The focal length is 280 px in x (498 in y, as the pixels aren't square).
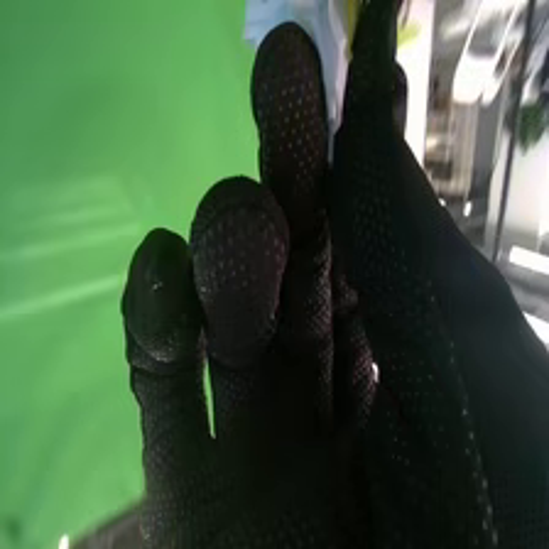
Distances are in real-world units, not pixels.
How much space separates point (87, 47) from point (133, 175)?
0.821 feet

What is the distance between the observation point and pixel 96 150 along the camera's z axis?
3.011ft

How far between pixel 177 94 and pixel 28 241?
54.4 centimetres

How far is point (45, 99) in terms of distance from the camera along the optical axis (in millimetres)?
829

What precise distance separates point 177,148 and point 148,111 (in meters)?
0.12

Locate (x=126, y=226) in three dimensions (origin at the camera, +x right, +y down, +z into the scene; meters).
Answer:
(-0.551, -0.095, 1.006)

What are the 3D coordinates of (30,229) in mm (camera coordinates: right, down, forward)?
(-780, -78, 869)

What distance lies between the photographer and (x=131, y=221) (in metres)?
1.01

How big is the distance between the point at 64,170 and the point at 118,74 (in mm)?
245

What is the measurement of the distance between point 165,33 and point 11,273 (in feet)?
2.15

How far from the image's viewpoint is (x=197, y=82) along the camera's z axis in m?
1.02

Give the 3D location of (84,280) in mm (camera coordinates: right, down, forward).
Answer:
(-681, 16, 971)

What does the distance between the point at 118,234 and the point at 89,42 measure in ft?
1.16

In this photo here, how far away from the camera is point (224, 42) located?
3.422 feet

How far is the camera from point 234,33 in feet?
3.46

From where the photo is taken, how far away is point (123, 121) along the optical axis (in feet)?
3.08

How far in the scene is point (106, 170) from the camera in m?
0.94

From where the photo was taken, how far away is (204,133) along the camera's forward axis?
3.504 feet
